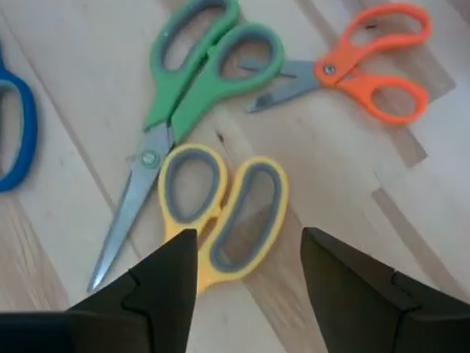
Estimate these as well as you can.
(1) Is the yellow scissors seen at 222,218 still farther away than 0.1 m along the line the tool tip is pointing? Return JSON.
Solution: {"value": false}
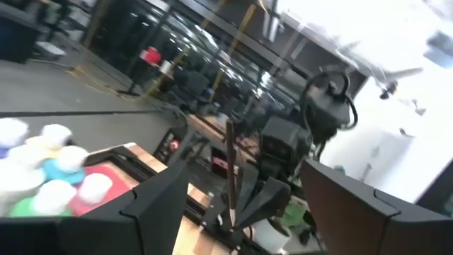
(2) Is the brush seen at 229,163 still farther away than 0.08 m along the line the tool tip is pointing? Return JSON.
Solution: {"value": true}
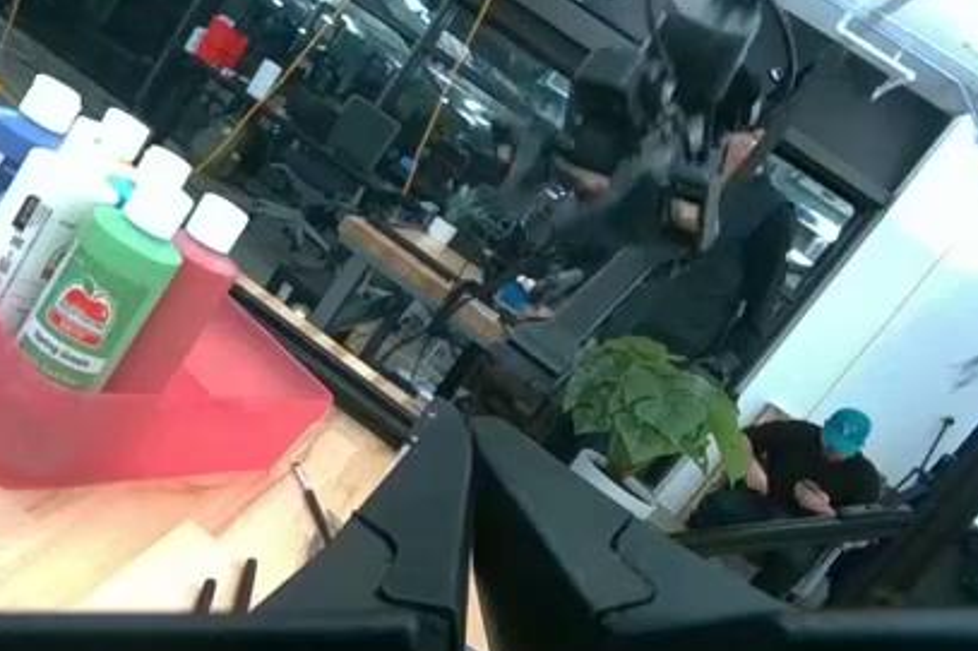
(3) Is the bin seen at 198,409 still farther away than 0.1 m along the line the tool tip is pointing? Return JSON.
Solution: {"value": true}
